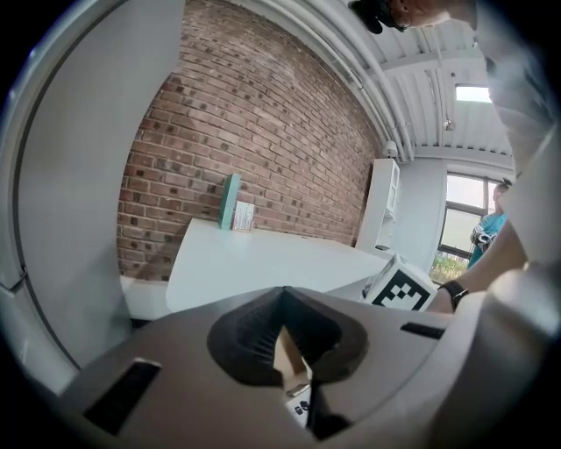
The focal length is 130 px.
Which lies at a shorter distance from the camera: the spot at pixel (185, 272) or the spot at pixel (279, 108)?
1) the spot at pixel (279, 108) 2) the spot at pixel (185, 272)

2)

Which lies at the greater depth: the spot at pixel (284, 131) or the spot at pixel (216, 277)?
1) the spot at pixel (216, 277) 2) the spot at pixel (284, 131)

2)

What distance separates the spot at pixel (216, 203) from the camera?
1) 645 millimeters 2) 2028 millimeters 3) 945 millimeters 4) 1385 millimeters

1)

